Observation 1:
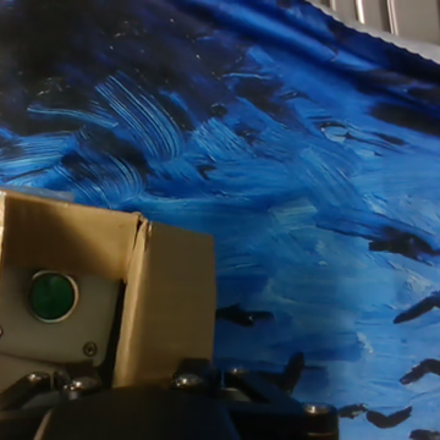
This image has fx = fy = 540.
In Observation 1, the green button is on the left.
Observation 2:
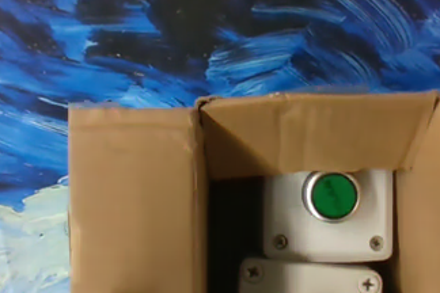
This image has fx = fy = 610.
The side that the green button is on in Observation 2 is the right.
